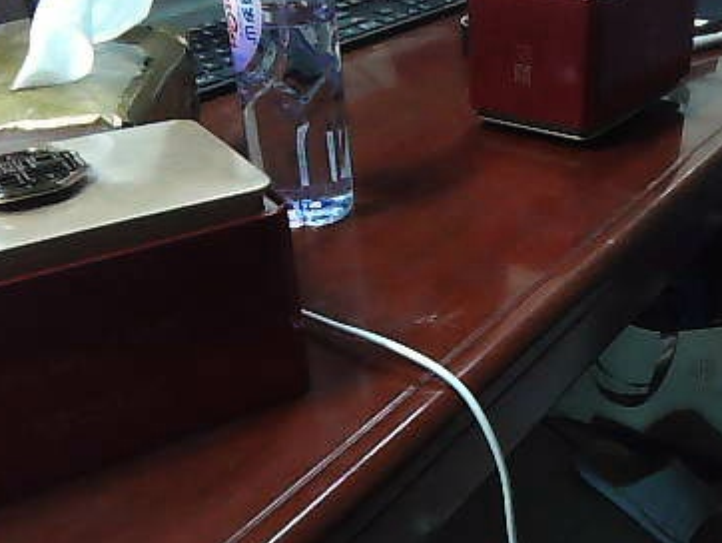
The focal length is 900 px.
distance camera point 369,166 59.1 centimeters.
In terms of distance to the camera, which is greater: point 120,294 or point 389,312? Point 389,312.
Find the distance between point 667,244 and the camera. 52.4 centimeters.
Quick one: depth of point 471,188? 54.6 centimeters.
Between point 58,406 and point 581,232, which is nearer the lens? Point 58,406.
Measure point 369,166 to point 581,232, straight line. 16.3 centimeters.
